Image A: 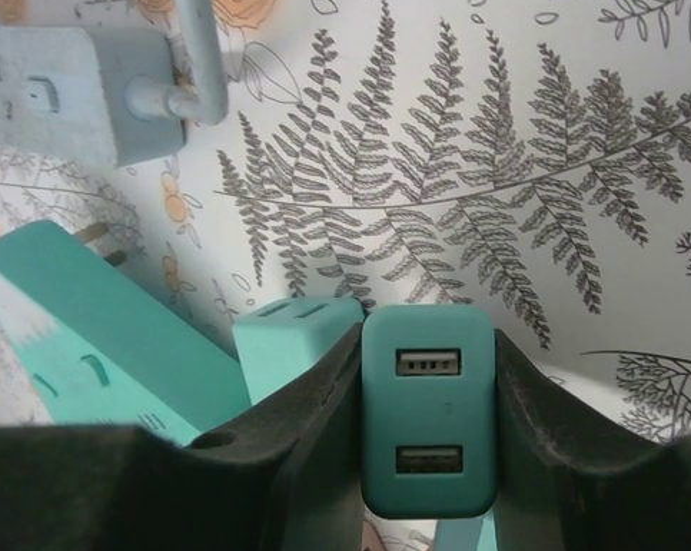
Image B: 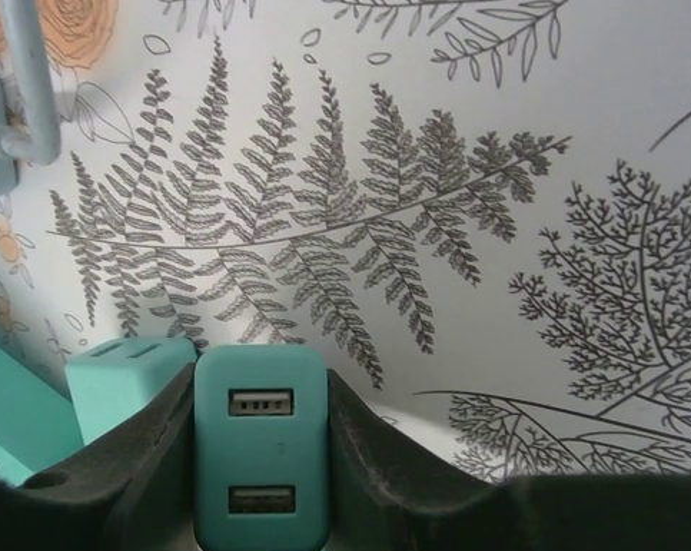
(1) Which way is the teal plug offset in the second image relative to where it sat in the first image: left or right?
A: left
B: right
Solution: A
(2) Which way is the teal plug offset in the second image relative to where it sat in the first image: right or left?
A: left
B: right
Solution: A
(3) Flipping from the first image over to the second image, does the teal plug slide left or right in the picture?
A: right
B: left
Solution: B
